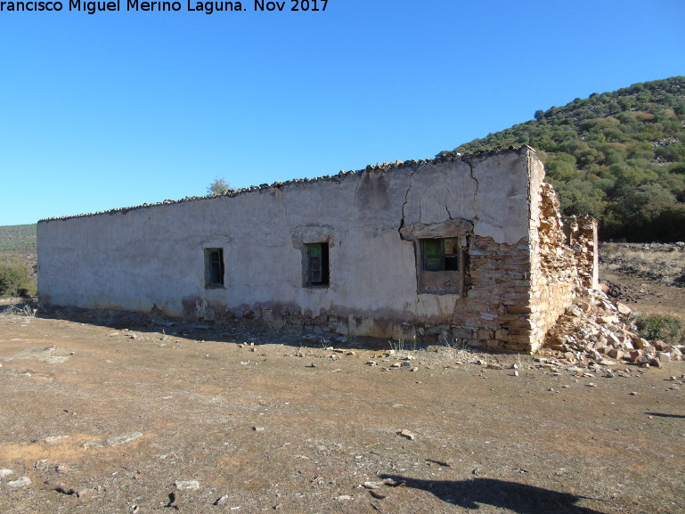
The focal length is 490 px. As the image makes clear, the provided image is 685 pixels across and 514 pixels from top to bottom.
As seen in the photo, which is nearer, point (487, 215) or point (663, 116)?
point (487, 215)

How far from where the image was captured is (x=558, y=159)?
110ft

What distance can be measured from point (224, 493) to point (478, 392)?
3998 millimetres

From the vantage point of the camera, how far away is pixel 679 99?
4115 cm

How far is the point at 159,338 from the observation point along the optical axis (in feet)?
36.6

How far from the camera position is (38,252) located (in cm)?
1829

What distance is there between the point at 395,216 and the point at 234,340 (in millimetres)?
4459

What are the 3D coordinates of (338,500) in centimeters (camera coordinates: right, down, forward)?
(-2, 162, 329)

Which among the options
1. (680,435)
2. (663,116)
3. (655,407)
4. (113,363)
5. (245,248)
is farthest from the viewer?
(663,116)

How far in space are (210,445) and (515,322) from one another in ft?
19.1

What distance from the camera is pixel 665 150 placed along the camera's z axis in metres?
33.3

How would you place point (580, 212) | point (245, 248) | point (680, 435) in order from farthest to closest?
1. point (580, 212)
2. point (245, 248)
3. point (680, 435)

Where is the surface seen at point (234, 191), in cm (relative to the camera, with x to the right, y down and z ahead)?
(-268, -164, 1226)

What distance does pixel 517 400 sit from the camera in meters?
6.04

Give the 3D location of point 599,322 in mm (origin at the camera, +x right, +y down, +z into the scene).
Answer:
(5165, 1310, 9954)

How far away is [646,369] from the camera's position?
305 inches

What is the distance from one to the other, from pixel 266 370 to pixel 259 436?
3381 millimetres

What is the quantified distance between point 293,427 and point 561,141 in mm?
39032

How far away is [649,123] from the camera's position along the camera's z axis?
38.2 metres

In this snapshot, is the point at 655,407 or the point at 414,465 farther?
the point at 655,407

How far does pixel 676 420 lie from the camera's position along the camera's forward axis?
17.4 feet

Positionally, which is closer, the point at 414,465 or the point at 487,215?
the point at 414,465

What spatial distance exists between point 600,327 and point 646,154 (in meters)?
30.3
